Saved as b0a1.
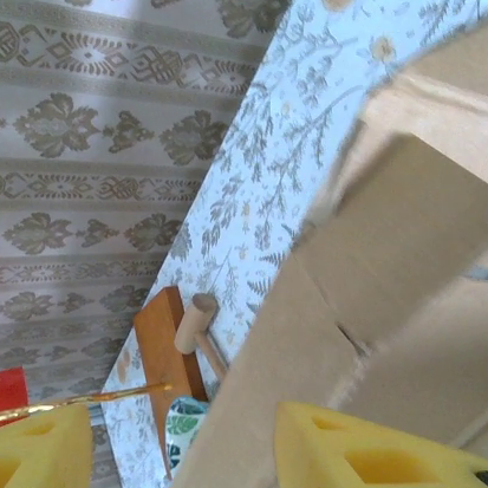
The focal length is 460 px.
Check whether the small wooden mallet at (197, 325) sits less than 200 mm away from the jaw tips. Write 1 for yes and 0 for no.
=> 0
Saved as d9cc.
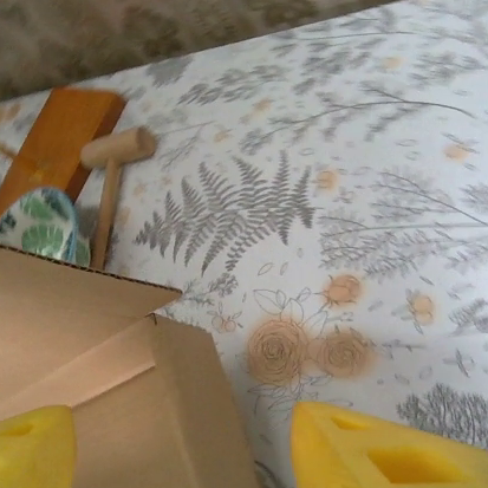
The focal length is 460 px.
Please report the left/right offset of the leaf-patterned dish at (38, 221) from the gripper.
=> 130 mm left
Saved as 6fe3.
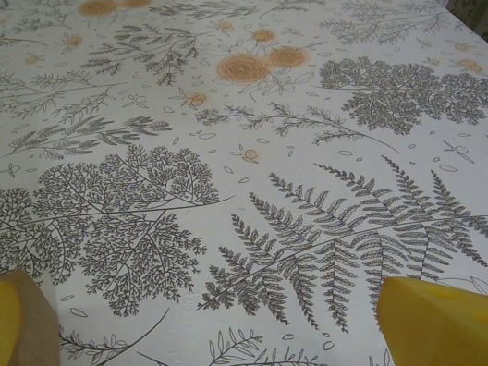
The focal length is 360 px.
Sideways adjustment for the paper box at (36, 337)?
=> 61 mm left
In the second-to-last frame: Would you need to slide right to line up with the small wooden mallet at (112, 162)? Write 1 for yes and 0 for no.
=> 0
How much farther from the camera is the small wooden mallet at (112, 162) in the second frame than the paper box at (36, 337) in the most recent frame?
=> 296 mm
